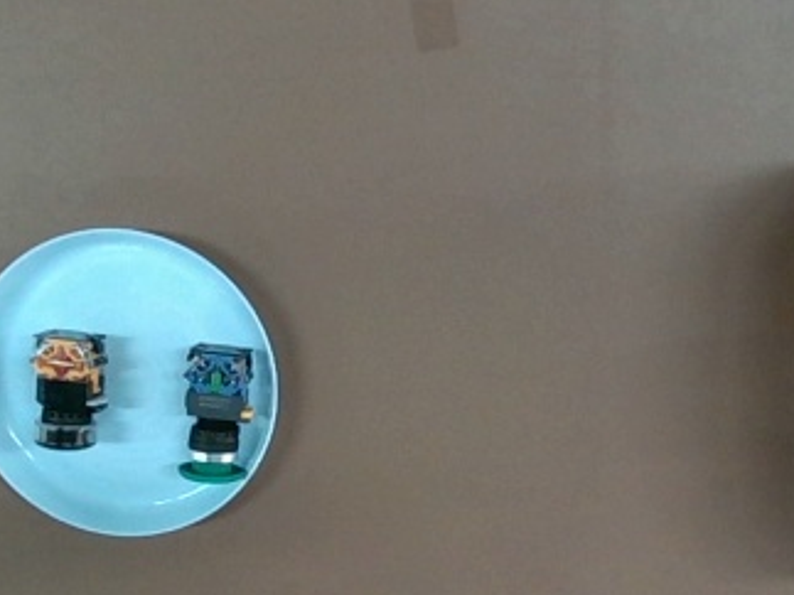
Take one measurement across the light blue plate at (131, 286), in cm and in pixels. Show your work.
True span ≈ 18.3 cm
Edge pixels: (121, 229), (121, 534)
Span in the image = 534 - 229 = 305 px
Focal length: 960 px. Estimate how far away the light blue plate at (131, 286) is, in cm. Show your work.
Distance from the camera = focal length * true span / span in the image = 960 * 18.3 / 305 = 57.6 cm
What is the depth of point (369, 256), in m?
0.557
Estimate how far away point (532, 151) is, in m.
0.543
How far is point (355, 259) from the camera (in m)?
0.557
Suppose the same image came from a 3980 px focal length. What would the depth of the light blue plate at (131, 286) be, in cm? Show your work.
Distance from the camera = focal length * true span / span in the image = 3980 * 18.3 / 305 = 238.8 cm
